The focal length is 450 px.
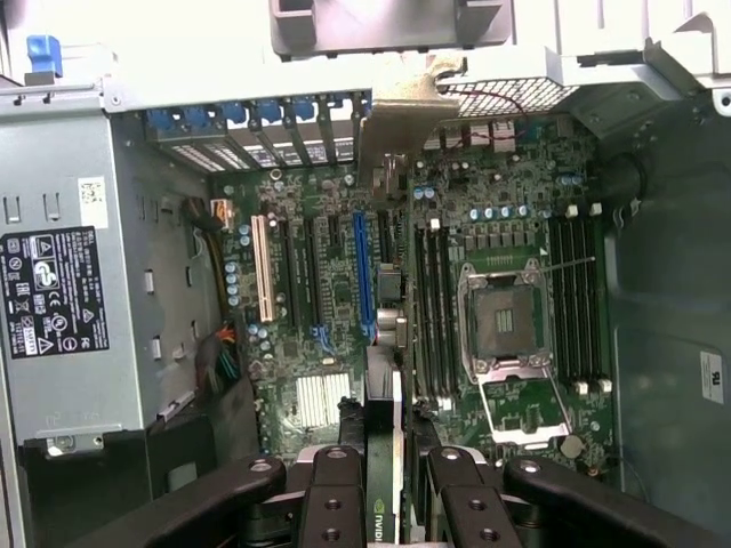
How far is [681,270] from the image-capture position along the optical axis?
0.289 m

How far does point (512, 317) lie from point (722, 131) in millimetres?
193

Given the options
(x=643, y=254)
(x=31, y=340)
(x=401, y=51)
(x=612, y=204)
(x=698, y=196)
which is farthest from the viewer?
(x=401, y=51)

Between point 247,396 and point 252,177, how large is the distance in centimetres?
17.7

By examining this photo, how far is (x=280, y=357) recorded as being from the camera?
379 millimetres

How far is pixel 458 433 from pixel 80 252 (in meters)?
0.311

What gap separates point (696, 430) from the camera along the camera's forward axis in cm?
28.7

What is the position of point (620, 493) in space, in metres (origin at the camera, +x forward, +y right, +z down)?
(0.088, 0.051, 0.042)

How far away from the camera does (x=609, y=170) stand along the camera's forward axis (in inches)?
14.23

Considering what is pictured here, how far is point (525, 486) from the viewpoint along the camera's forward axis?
0.094m

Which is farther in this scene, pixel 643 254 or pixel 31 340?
pixel 643 254

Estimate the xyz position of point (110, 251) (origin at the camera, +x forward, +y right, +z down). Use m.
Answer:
(0.229, -0.130, -0.014)

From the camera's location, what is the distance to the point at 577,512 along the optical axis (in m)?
0.087

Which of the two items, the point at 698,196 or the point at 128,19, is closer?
the point at 698,196

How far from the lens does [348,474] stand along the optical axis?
9.5cm

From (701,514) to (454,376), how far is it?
18.4 centimetres

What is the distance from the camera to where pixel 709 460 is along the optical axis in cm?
27.6
